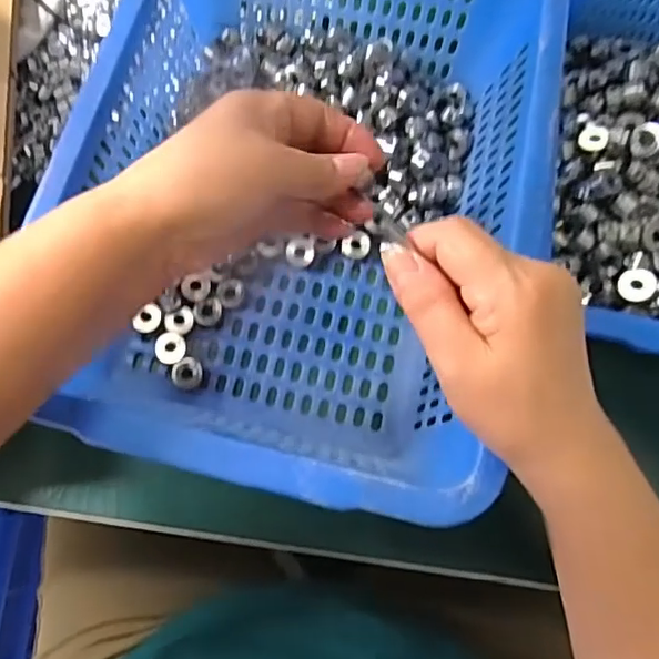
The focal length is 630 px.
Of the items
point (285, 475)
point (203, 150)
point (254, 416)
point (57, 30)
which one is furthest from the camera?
point (57, 30)

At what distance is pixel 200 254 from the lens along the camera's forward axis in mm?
286

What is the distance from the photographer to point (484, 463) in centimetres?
31.1

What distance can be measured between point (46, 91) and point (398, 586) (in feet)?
1.56

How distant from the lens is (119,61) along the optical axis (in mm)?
367

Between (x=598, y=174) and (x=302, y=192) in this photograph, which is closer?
(x=302, y=192)

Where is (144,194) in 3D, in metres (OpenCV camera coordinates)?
(-0.078, -0.057, 0.257)

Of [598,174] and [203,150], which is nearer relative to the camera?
[203,150]

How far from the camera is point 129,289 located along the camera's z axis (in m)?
0.27

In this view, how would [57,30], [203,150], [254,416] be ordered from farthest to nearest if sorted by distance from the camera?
[57,30]
[254,416]
[203,150]

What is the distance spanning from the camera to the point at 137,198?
10.07 inches

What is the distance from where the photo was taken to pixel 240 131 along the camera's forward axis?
0.27 meters

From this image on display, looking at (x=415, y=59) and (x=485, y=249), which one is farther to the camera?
(x=415, y=59)

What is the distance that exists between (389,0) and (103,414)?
1.109 feet

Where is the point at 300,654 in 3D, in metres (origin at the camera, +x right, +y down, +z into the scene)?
(-0.014, 0.141, 0.286)

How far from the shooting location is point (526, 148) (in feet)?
1.20

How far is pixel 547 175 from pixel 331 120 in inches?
5.07

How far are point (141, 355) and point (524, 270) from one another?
0.870ft

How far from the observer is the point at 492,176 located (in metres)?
0.40

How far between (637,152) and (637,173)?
0.046ft

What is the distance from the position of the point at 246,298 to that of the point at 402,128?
0.16 metres

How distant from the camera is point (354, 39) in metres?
0.46

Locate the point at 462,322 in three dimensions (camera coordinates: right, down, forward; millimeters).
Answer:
(55, -4, 274)
